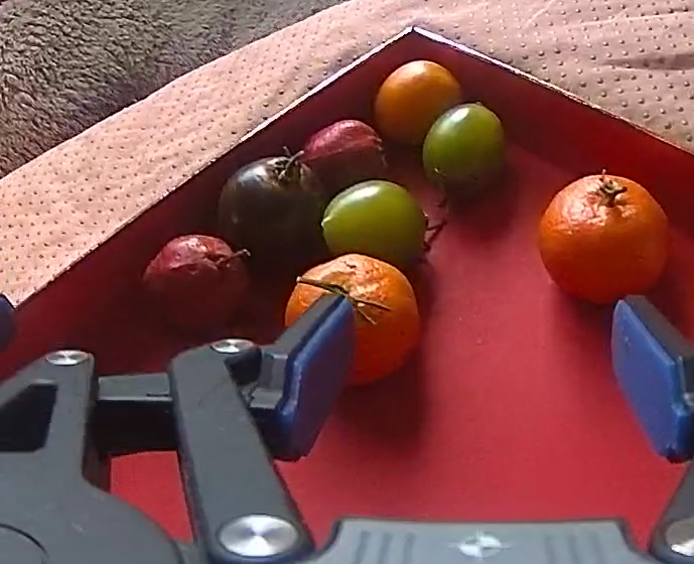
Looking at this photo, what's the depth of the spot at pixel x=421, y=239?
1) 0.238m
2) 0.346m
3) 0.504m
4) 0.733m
1
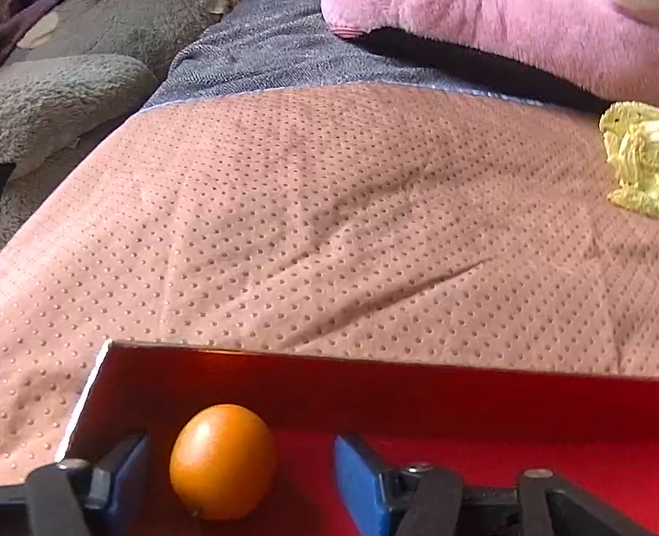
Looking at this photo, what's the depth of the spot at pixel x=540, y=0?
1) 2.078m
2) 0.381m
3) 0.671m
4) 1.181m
2
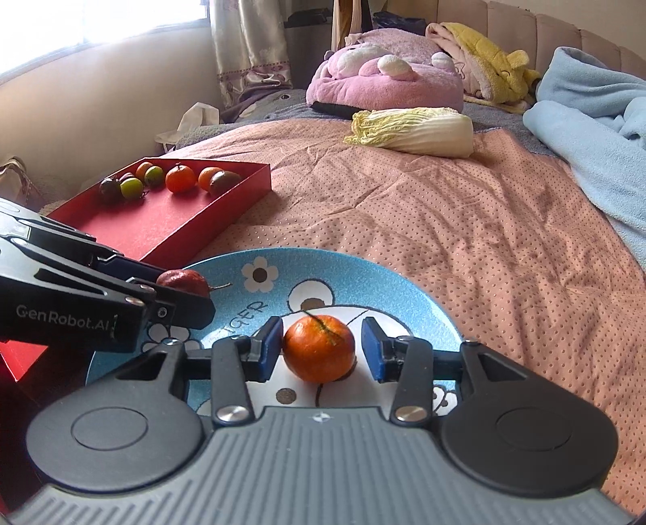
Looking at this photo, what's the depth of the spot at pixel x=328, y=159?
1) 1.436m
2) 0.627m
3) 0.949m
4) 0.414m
4
